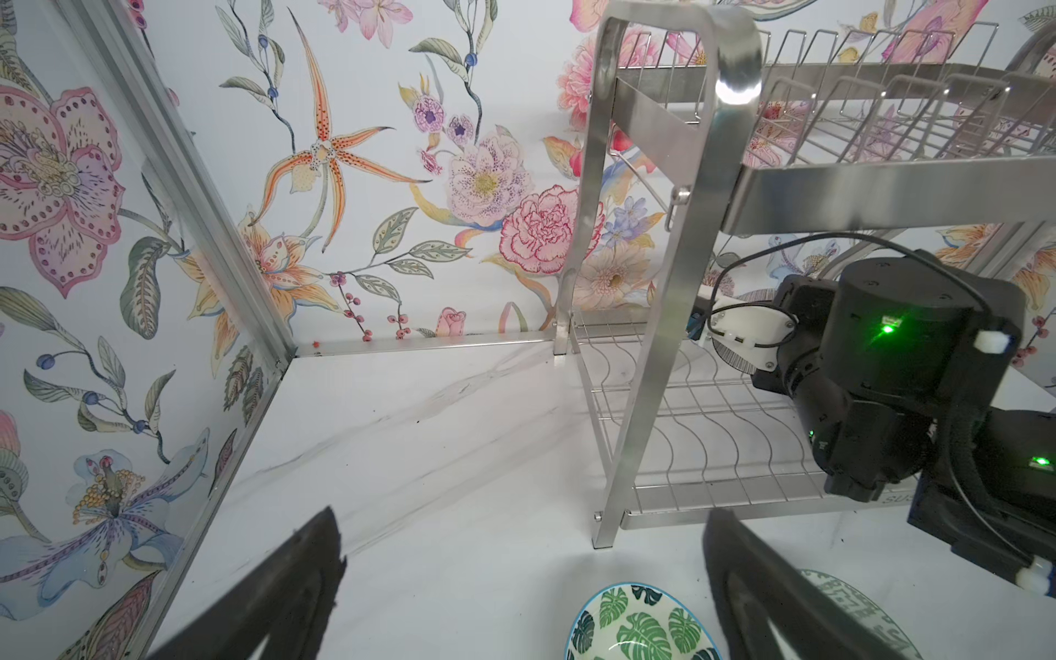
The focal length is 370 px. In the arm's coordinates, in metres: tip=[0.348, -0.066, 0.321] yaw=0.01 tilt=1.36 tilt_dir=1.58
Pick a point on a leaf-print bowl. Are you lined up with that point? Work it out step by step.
Leaf-print bowl: at (632, 624)
Going straight down, the gripper lands: below the picture
Error right in the picture ≈ 0.100 m
Error up in the picture ≈ 0.053 m
Picture right, in the arm's axes = (cos(yaw), sin(yaw)) = (cos(0.01), sin(0.01)) = (1.000, 0.010)
Picture up, in the arm's axes = (-sin(yaw), cos(yaw)) = (-0.010, 1.000)
Move = error right × picture right + error up × picture up = 0.100 × (1.000, 0.010) + 0.053 × (-0.010, 1.000) = (0.099, 0.054) m
Goal = tip + move = (0.348, -0.066) + (0.099, 0.054) = (0.447, -0.012) m
Length of the move = √(0.099² + 0.054²) = 0.113 m
Lined up (within 0.02 m)? 0.113 ≥ 0.02, so no
